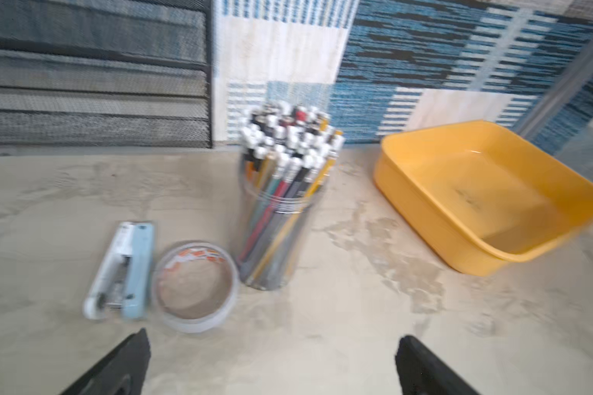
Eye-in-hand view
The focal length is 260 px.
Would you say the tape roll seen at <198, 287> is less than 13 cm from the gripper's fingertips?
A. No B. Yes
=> A.
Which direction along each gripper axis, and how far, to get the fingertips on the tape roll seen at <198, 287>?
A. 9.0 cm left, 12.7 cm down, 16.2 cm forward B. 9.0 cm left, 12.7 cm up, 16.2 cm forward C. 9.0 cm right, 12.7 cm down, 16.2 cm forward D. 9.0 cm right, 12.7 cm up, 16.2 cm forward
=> A.
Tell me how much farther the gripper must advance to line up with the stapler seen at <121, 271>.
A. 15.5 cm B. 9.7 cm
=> A.
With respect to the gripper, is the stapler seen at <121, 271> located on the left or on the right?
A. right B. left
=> B.
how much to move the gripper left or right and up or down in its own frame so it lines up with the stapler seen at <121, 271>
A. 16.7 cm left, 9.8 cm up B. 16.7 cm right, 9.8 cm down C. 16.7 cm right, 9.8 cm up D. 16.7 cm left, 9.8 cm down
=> D.
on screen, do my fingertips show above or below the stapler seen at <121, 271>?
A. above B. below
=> B.
